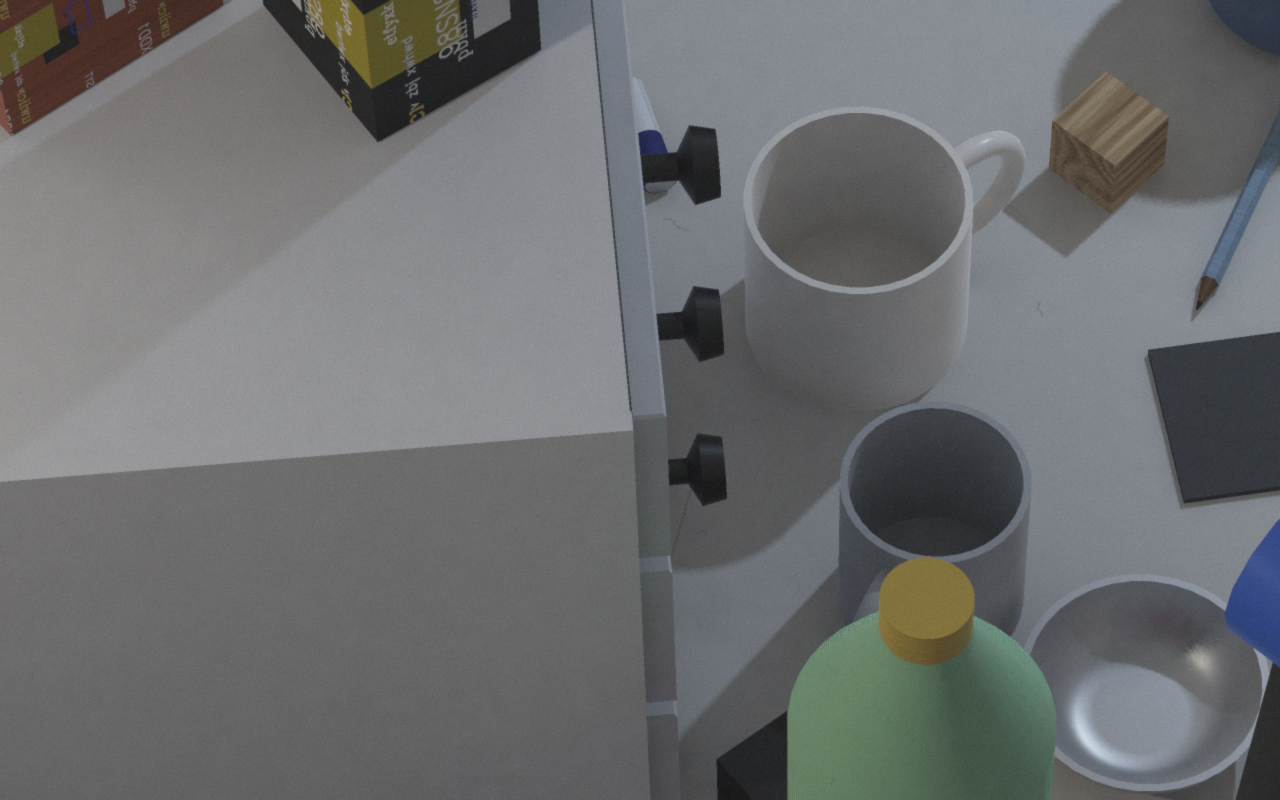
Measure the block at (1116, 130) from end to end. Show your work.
True size ≈ 4.6 cm
Edge pixels: (1075, 187), (1140, 97)
Size in the image = √((1140 - 1075)² + (187 - 97)²) = 111 px
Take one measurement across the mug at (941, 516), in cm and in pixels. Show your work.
True size ≈ 7.0 cm
Edge pixels: (839, 510), (1028, 522)
Size in the image = √((1028 - 839)² + (522 - 510)²) = 189 px
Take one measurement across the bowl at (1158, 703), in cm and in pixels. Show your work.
True size ≈ 8.7 cm
Edge pixels: (1123, 575), (1182, 788)
Size in the image = √((1182 - 1123)² + (788 - 575)²) = 221 px
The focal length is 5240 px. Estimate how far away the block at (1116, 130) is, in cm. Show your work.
Distance from the camera = focal length × true size / size in the image = 5240 × 4.6 / 111 = 217.2 cm
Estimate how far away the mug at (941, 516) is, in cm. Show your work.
Distance from the camera = focal length × true size / size in the image = 5240 × 7.0 / 189 = 194.1 cm
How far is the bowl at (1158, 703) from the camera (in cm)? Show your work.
Distance from the camera = focal length × true size / size in the image = 5240 × 8.7 / 221 = 206.3 cm
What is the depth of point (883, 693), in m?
1.669
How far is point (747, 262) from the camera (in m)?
2.031
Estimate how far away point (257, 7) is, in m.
1.794
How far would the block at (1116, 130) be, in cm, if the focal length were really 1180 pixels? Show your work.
Distance from the camera = focal length × true size / size in the image = 1180 × 4.6 / 111 = 48.9 cm
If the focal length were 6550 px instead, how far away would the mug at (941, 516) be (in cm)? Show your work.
Distance from the camera = focal length × true size / size in the image = 6550 × 7.0 / 189 = 242.6 cm
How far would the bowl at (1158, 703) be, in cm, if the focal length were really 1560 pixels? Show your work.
Distance from the camera = focal length × true size / size in the image = 1560 × 8.7 / 221 = 61.4 cm
